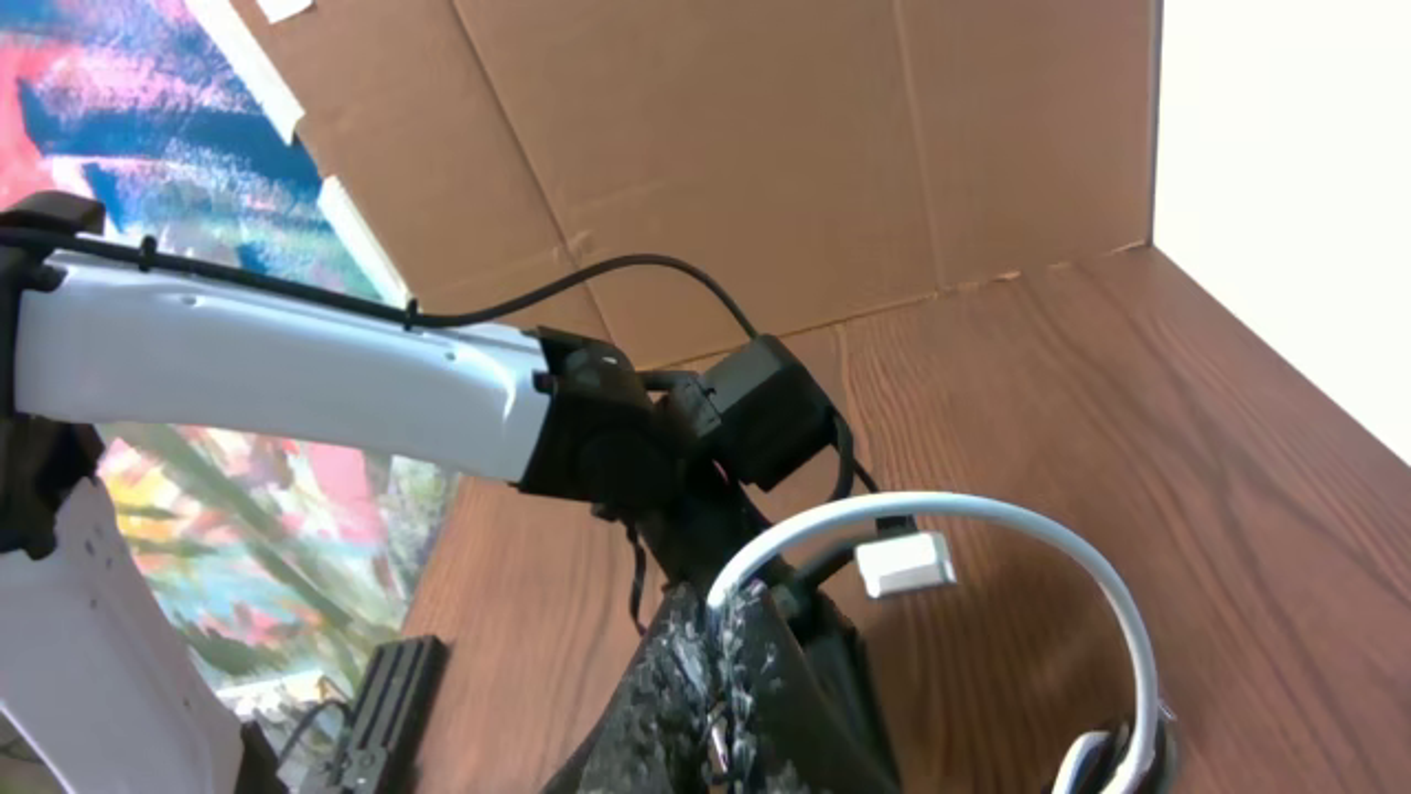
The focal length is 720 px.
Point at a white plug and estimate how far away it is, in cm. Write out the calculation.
Location: (905, 563)
Endpoints: (860, 572), (949, 555)
Size in pixels = √((949 - 860)² + (572 - 555)²) = 91 px
True size ≈ 4.1 cm
Depth = focal length × true size / size in pixels = 720 × 4.1 / 91 = 32.4 cm
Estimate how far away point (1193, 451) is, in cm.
54.2
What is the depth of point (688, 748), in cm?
6.3
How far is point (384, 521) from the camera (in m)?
1.097
